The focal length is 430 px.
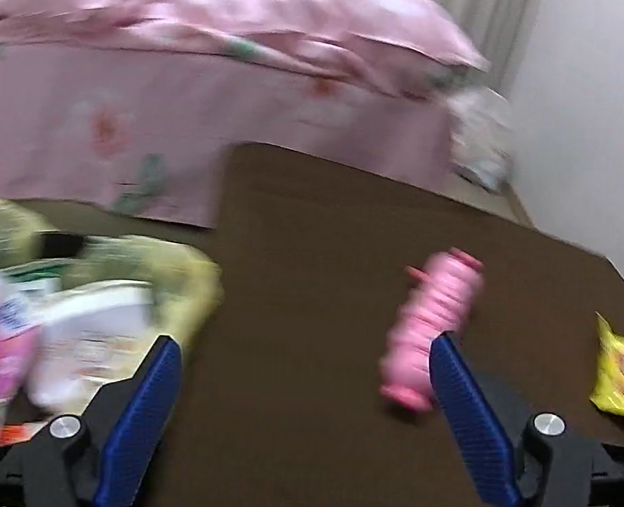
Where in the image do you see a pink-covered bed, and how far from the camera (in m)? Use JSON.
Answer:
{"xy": [142, 73], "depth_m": 0.498}

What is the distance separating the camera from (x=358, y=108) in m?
0.504

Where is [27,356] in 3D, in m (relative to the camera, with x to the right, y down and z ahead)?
(-0.169, 0.063, 0.208)

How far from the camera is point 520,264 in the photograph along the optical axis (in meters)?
0.413

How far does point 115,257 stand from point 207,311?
9.6 cm

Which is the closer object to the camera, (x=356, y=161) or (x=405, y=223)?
(x=405, y=223)

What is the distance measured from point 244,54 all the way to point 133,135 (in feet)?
0.662

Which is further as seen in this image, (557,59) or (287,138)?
(557,59)

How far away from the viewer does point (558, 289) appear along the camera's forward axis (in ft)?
1.317

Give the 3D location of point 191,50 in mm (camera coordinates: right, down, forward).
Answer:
(-152, -256, 478)

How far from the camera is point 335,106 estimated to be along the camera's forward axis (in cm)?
50.5

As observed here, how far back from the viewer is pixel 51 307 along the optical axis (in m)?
0.234

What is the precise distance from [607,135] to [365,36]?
1.139 meters

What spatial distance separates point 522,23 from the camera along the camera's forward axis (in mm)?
1845

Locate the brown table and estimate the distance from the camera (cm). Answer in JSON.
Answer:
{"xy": [343, 349], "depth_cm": 24.8}

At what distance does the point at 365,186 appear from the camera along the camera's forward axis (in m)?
0.438

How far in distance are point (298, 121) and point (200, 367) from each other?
1.269ft

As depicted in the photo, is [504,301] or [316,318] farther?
[504,301]

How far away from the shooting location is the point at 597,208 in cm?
114.5
